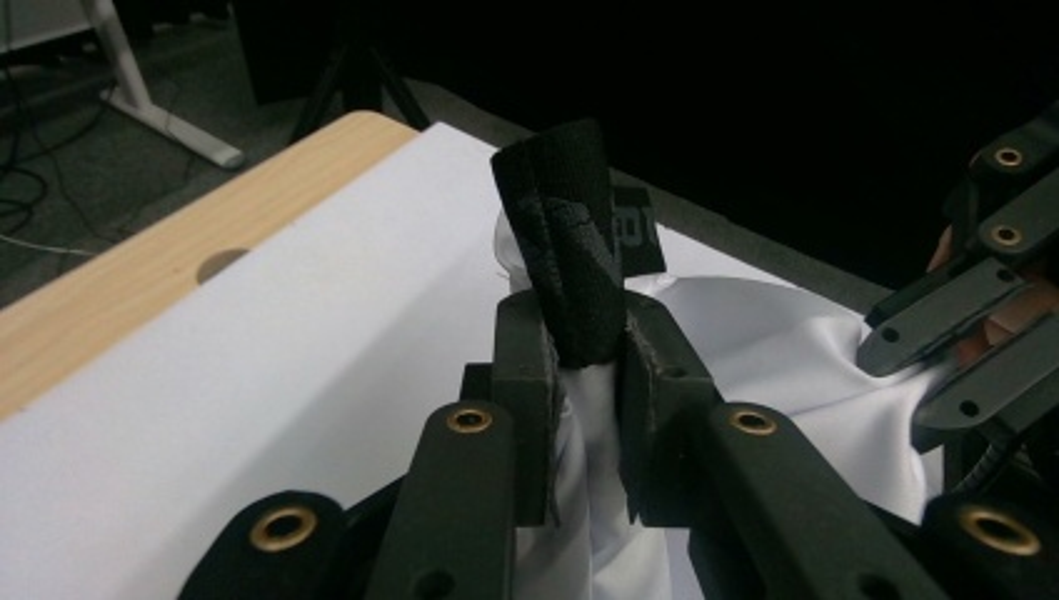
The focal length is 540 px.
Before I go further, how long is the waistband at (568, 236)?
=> 1.5 inches
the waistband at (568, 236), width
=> 0.6 inches
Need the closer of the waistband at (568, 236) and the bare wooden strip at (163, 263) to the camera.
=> The waistband
